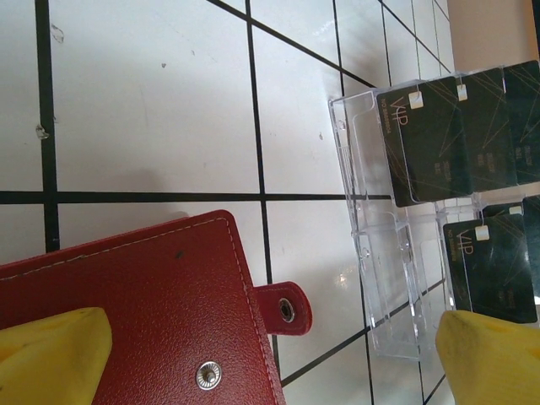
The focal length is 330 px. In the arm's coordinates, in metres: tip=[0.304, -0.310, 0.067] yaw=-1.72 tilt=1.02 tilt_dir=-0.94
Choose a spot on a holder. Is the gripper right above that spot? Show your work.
Holder: pixel (144, 295)
Spot straight below the gripper: (211, 316)
Gap right in the image ~ -0.021 m
Gap up in the image ~ 0.008 m
Image right, in the arm's axes = (cos(yaw), sin(yaw)) = (cos(-1.72), sin(-1.72)) = (-0.149, -0.989)
Image up, in the arm's axes = (-sin(yaw), cos(yaw)) = (0.989, -0.149)
Move = gap right * image right + gap up * image up = -0.021 * (-0.149, -0.989) + 0.008 * (0.989, -0.149) = (0.011, 0.020) m
New position = tip + move = (0.304, -0.310) + (0.011, 0.020) = (0.315, -0.290) m
Length of the move = sqrt(0.011**2 + 0.020**2) = 0.023 m
Lined up (within 0.02 m)? 0.023 >= 0.02, so no
